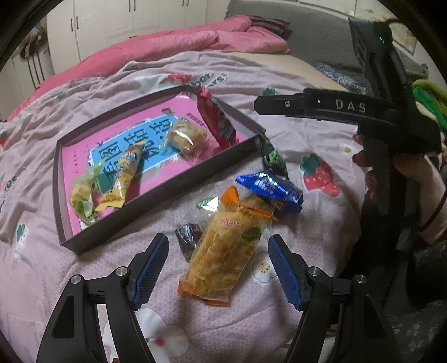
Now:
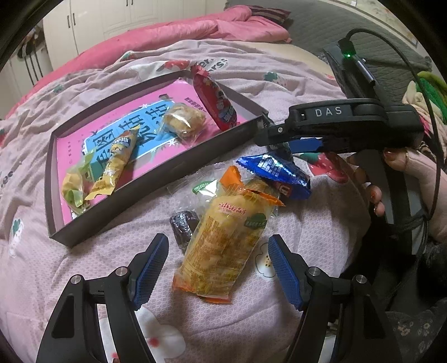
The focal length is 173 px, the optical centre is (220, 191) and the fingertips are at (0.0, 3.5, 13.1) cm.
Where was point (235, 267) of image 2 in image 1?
[234, 273]
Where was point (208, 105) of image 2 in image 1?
[209, 124]
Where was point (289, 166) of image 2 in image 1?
[283, 184]
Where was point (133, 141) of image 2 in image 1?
[139, 156]
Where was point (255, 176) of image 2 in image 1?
[252, 192]
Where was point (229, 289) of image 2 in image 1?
[229, 292]
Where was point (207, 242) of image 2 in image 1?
[210, 251]
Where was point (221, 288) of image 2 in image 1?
[221, 291]
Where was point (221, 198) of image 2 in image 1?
[222, 214]
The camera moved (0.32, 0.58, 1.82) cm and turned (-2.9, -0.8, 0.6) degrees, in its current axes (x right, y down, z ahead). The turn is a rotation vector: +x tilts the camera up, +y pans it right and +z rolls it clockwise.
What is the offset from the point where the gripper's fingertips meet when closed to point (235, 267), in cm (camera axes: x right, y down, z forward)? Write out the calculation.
Same point in image 1: (234, 273)
Lens distortion: small
Corrected for the turn = (234, 273) rotated by (2.9, 0.8, -0.6) degrees = (237, 262)
Disparity in y = 262 - 267 = -5 px, too small to triangulate
Depth: about 11.2 cm
Right of the camera: about 1.1 cm
Down from the camera: about 5.3 cm
From the fingertips = (right, down, depth) - fingertips = (1.1, 5.3, 11.2) - (0.0, 3.5, 13.1) = (1.1, 1.8, -1.9) cm
Between the fingers? maybe
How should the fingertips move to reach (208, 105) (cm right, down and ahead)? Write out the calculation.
Same point in image 1: (209, 124)
Lens distortion: small
Corrected for the turn = (209, 124) rotated by (2.9, 0.8, -0.6) degrees = (210, 114)
Disparity in y = 114 - 105 = 9 px, too small to triangulate
Depth: about 18.6 cm
Right of the camera: about -1.4 cm
Down from the camera: about -10.1 cm
From the fingertips = (right, down, depth) - fingertips = (-1.4, -10.1, 18.6) - (0.0, 3.5, 13.1) = (-1.4, -13.6, 5.5) cm
Between the fingers? no
